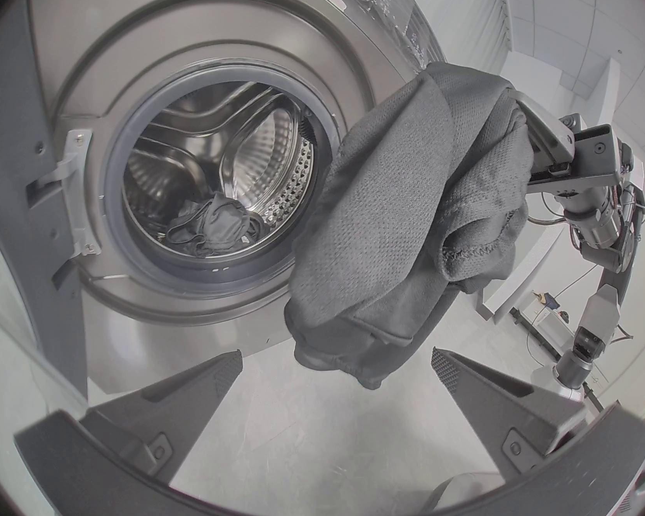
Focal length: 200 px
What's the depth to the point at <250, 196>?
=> 0.527 metres.
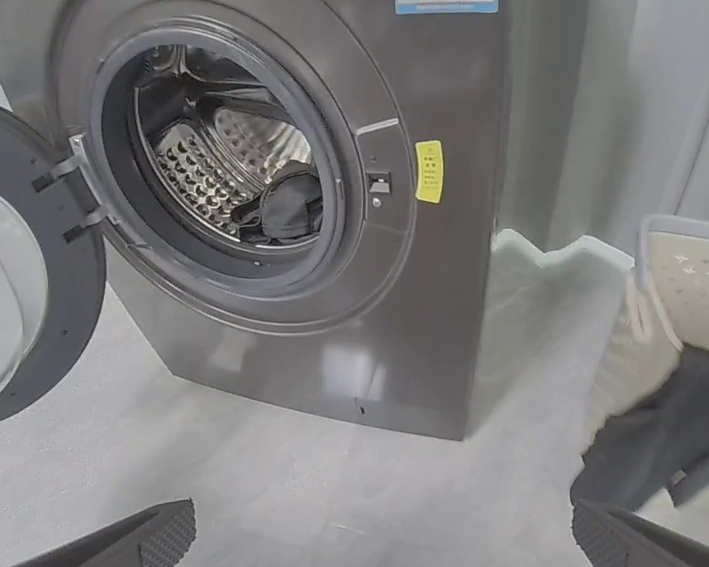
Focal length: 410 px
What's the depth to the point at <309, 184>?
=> 0.549 metres.
